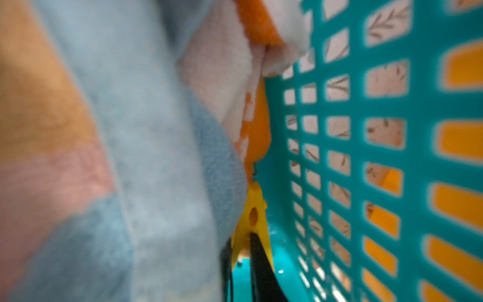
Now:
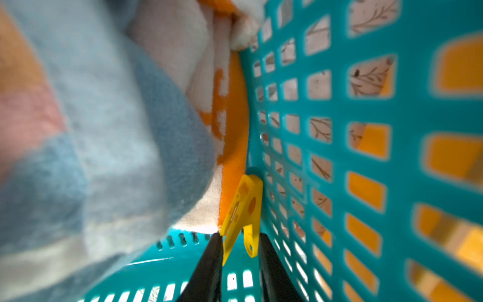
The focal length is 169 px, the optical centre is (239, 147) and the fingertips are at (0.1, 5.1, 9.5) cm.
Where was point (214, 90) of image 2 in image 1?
[242, 117]
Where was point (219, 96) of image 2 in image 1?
[245, 121]
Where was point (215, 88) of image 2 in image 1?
[243, 115]
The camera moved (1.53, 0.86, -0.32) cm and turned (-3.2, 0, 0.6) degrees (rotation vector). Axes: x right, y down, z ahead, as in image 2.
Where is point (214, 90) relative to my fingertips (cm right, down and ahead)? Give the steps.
Match in image 1: (242, 117)
Lens distortion: small
With the camera's turn undone = (242, 117) rotated by (3.2, 0, -0.6) degrees = (242, 107)
Shift in x = 242 - 214 = 28 px
Pixels from centre = 242 - 239 = 3 px
Depth = (focal length · move right - pixels from centre · move ahead) / shift = (169 · 1.53 - 3 · (-0.32)) / 28 = (258.57 - (-0.96)) / 28 = 259.53 / 28 = 9.3 cm
Right of the camera ≈ -1.4 cm
Down from the camera ≈ -2.9 cm
From the fingertips = (right, down, depth) - fingertips = (-1.4, -2.9, 9.3) - (0.1, 5.1, 9.5) = (-1.5, -8.0, -0.2) cm
Between the fingers? no
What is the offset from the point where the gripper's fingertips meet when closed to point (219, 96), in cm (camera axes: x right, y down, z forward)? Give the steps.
Match in image 1: (245, 121)
Lens distortion: small
With the camera's turn undone = (245, 121) rotated by (3.2, 0, -0.6) degrees = (245, 111)
Shift in x = 245 - 219 = 26 px
Pixels from centre = 245 - 239 = 6 px
Depth = (focal length · move right - pixels from centre · move ahead) / shift = (169 · 1.53 - 6 · (-0.32)) / 26 = (258.57 - (-1.92)) / 26 = 260.49 / 26 = 10.0 cm
Right of the camera ≈ -1.2 cm
Down from the camera ≈ -2.8 cm
From the fingertips = (right, down, depth) - fingertips = (-1.2, -2.8, 10.0) - (0.1, 5.1, 9.5) = (-1.3, -7.9, 0.5) cm
Between the fingers? no
